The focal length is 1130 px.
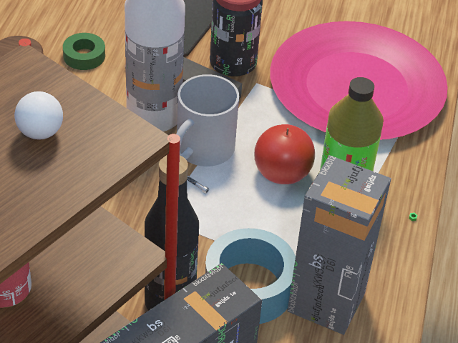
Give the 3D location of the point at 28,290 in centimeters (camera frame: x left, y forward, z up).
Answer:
(19.5, 110.3, -11.6)

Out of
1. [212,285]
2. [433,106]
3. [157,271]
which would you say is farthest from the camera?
[433,106]

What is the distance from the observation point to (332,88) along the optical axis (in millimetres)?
1608

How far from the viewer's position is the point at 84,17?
1.695 m

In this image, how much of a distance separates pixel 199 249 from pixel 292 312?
0.480 ft

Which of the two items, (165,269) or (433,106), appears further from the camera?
(433,106)

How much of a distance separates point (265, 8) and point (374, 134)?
42.9 centimetres

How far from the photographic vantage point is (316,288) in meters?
1.283

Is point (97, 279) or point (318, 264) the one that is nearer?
point (97, 279)

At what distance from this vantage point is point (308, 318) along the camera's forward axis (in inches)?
52.25

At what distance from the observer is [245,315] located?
106.4 centimetres

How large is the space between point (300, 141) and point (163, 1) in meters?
0.246

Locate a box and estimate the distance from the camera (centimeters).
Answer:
(337, 243), 121.6 centimeters

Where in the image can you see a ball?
[39, 115]

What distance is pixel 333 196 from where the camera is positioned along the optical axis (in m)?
1.191

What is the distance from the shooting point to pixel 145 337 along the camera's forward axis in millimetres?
1032

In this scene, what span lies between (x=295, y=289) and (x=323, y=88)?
0.401 m

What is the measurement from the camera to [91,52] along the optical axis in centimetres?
161.2

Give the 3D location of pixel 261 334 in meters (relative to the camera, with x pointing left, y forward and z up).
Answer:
(-0.038, 1.314, -0.189)
